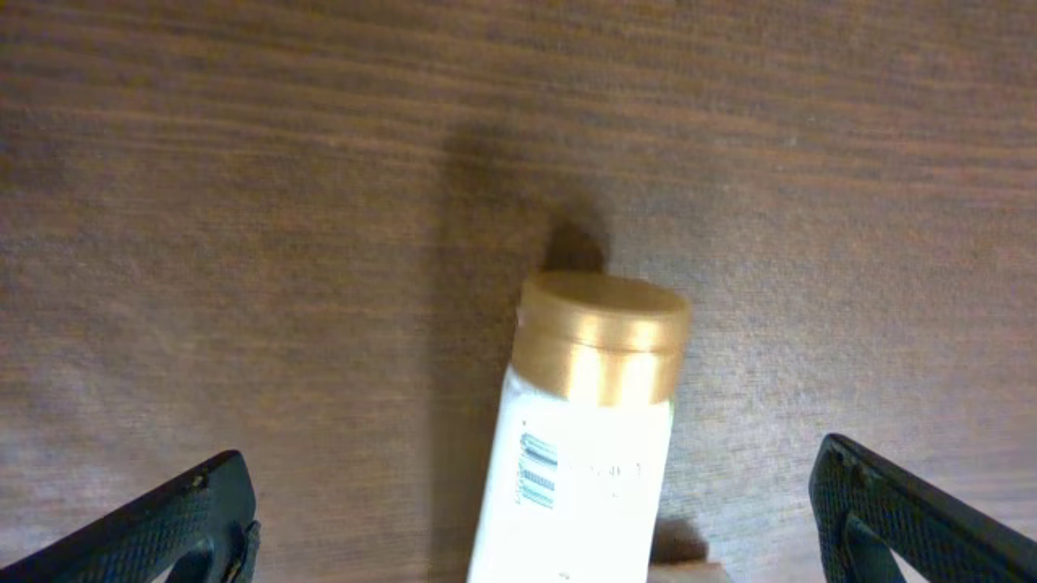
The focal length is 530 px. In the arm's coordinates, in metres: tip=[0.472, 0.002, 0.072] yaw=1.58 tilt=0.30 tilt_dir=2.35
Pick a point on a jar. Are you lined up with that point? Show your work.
Jar: pixel (585, 418)
Spot straight below the gripper: (463, 336)
Offset right in the image ≈ 0.027 m
Offset up in the image ≈ -0.009 m
Image right, in the arm's axes = (cos(yaw), sin(yaw)) = (cos(1.58), sin(1.58)) = (-0.009, 1.000)
Image up, in the arm's axes = (-sin(yaw), cos(yaw)) = (-1.000, -0.009)
Move = offset right × image right + offset up × image up = 0.027 × (-0.009, 1.000) + (-0.009) × (-1.000, -0.009) = (0.009, 0.027) m
Goal = tip + move = (0.472, 0.002) + (0.009, 0.027) = (0.481, 0.029) m
Length of the move = √(0.009² + 0.027²) = 0.028 m
Lined up (within 0.02 m)? 0.028 ≥ 0.02, so no
